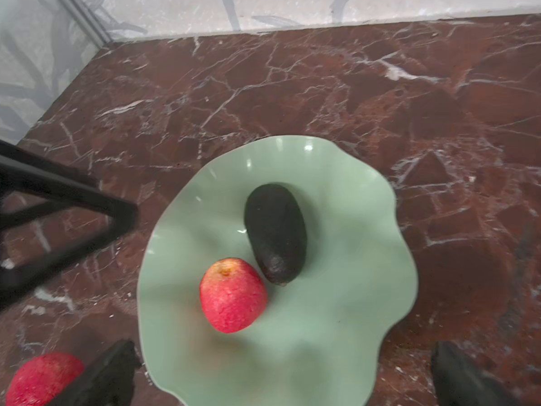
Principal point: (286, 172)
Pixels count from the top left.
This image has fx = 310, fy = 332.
Input: From the gripper's fingertips, what is the position of the dark pebbly avocado, in centimeters? Axes: x right, y down, z forward.
Output: -0.4, -2.1, 17.7
